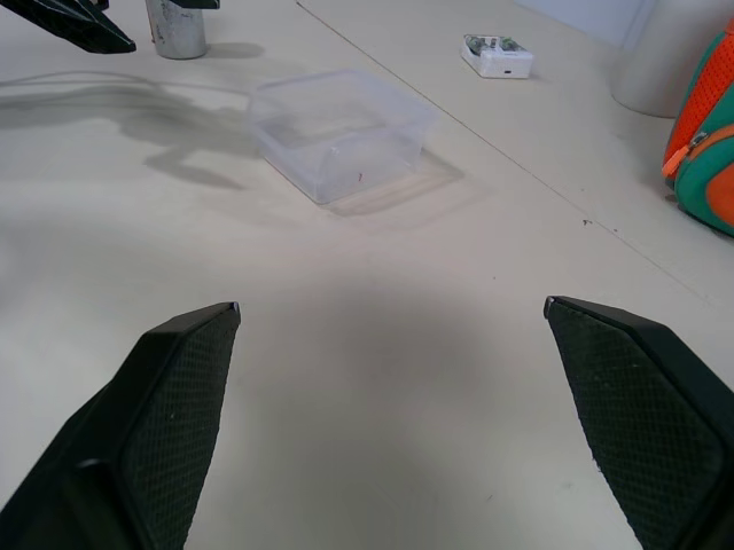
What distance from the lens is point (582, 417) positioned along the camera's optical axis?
0.087 m

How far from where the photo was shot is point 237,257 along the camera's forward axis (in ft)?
0.839

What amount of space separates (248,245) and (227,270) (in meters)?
0.023

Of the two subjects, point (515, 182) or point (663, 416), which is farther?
point (515, 182)

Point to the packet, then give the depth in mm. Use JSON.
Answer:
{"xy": [496, 55], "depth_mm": 479}

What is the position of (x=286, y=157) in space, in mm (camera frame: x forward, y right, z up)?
(310, -52, 80)

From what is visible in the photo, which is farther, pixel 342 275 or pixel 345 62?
pixel 345 62

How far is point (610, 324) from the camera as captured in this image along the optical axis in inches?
3.06

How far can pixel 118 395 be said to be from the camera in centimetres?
6.2

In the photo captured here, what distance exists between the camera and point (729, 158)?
0.955ft

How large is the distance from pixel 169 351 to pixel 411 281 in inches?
7.52

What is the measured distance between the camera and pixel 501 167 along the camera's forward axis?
1.153 feet

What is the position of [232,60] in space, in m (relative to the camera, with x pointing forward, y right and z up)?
(0.456, -0.132, 0.218)

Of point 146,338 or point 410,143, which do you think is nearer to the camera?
point 146,338

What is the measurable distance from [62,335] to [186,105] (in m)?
0.242

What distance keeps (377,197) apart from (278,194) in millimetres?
67

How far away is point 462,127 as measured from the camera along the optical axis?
39.5 centimetres

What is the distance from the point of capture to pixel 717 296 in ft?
0.855
